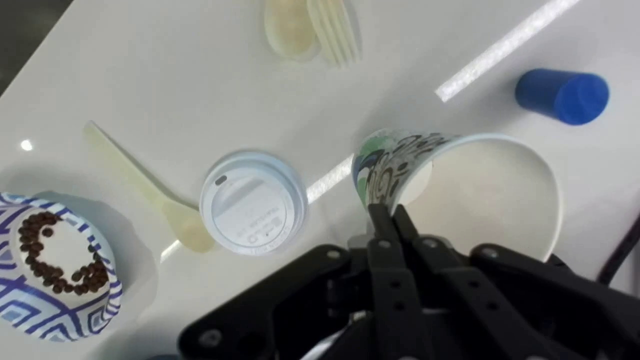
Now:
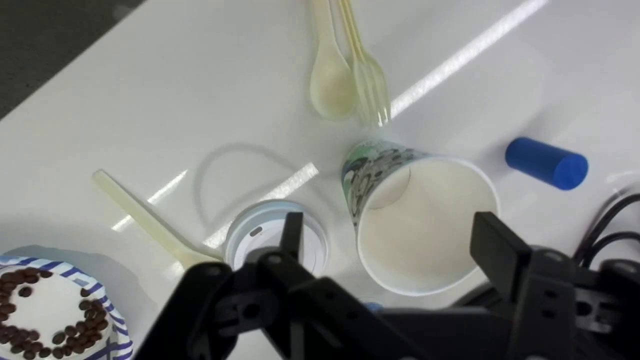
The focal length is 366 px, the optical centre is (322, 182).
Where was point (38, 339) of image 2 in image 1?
[62, 276]
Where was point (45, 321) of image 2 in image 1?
[65, 260]
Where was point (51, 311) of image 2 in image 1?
[68, 251]
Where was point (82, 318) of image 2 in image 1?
[92, 260]
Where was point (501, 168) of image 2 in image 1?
[513, 111]
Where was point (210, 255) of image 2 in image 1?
[188, 205]
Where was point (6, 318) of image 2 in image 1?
[37, 254]
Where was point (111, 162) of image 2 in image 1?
[97, 114]
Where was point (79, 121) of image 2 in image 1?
[68, 76]
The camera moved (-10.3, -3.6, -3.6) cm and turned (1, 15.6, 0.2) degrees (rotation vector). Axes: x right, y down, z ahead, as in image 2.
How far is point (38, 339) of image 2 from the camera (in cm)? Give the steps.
Match in image 1: (62, 276)
Lens distortion: small
Without the rotation = (62, 276) rotated by (-1, -15.6, -0.2) degrees = (-132, 313)
Disparity in x = -132 − 38 = -170 px
Pixels from centre = -132 − 322 = -454 px
Depth = (focal length × move right − pixels from centre × move ahead) / disparity = (366 × (-10.3) − (-454) × (-3.6)) / (-170) = (-3769.8 − 1634.4) / (-170) = -5404.2 / (-170) = 31.8 cm
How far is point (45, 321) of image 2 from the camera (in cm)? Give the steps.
Match in image 1: (65, 260)
Lens distortion: small
Without the rotation = (65, 260) rotated by (-1, -15.6, -0.2) degrees = (-126, 292)
Disparity in x = -126 − 45 = -171 px
Pixels from centre = -126 − 322 = -448 px
Depth = (focal length × move right − pixels from centre × move ahead) / disparity = (366 × (-10.3) − (-448) × (-3.6)) / (-171) = (-3769.8 − 1612.8) / (-171) = -5382.6 / (-171) = 31.5 cm
